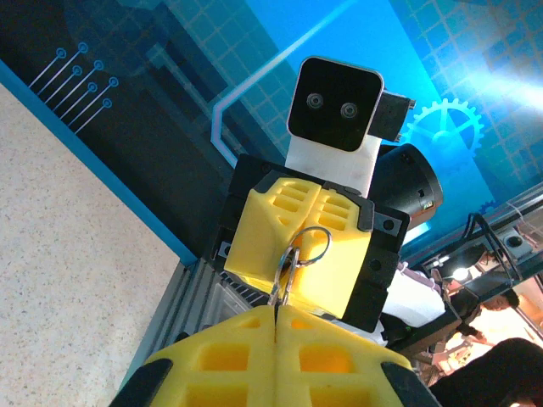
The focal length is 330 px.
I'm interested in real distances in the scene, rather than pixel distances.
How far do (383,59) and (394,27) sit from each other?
5.2 centimetres

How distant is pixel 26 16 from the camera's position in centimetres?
57.5

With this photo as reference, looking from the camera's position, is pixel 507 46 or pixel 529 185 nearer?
pixel 507 46

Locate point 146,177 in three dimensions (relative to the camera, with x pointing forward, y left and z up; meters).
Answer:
(0.693, 0.263, 0.053)

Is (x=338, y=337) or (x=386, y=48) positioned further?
(x=386, y=48)

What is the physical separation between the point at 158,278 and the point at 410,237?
0.53 meters

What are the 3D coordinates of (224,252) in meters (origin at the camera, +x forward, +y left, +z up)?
(0.193, 0.027, -0.029)

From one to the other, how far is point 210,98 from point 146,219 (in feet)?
0.92

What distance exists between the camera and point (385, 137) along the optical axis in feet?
0.56

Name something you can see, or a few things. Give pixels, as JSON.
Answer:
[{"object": "key ring", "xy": [312, 242]}]

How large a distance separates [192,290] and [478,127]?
2.115ft

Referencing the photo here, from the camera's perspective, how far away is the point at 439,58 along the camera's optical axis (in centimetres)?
57.8

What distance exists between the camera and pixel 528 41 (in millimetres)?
562

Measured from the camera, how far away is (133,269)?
56.8 cm

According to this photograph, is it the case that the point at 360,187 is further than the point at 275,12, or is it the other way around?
the point at 275,12

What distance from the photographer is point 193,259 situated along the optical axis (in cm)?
75.2

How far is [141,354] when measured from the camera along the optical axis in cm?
48.3

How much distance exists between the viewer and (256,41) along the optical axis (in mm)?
579
